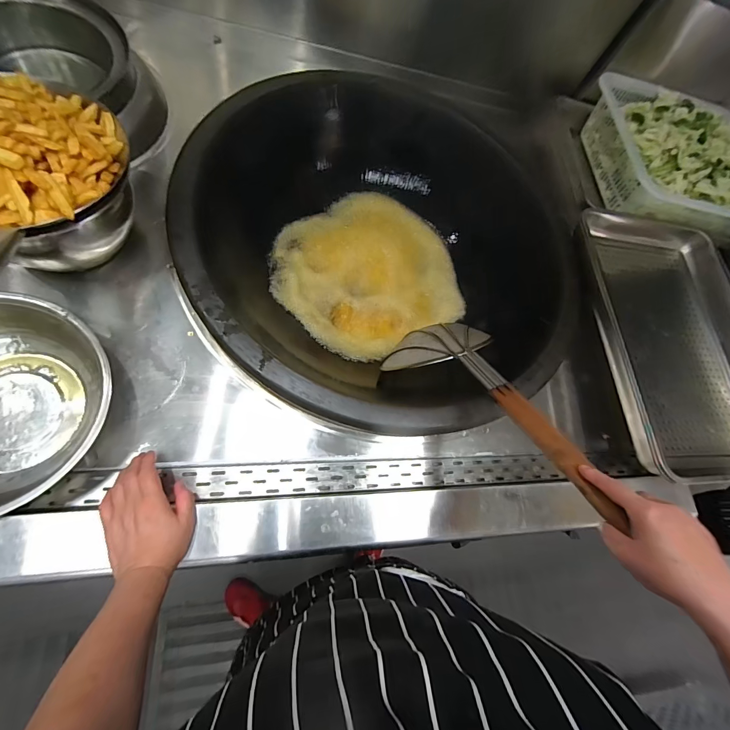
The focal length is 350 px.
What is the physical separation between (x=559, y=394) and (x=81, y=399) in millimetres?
924

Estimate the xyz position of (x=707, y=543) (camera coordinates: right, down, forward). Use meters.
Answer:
(0.318, 0.165, 0.327)

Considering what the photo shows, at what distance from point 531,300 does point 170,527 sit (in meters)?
0.765

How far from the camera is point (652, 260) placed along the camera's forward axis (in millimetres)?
885

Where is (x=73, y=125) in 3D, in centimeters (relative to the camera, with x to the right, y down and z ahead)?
(-39.4, -32.5, 47.8)

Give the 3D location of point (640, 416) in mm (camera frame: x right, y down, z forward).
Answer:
(515, 96, 660)

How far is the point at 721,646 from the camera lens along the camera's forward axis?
11.36 inches

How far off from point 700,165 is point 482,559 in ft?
3.406

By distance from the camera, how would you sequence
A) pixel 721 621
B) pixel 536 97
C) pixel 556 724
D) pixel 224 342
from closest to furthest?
1. pixel 556 724
2. pixel 721 621
3. pixel 224 342
4. pixel 536 97

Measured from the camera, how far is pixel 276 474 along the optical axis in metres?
0.556

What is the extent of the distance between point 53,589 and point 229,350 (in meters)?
0.794

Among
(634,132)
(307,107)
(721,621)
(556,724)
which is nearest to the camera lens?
(556,724)

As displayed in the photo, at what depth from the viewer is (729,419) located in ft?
2.591

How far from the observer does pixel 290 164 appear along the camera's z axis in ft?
2.716

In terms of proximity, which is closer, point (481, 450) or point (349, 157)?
point (481, 450)

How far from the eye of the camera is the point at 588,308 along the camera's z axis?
0.777 meters

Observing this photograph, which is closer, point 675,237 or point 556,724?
point 556,724

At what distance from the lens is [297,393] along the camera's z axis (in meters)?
0.545

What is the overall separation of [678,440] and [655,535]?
0.561 m

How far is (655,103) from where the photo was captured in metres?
0.937

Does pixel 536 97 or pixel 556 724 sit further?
pixel 536 97

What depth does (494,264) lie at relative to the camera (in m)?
0.799

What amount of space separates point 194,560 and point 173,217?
520 mm
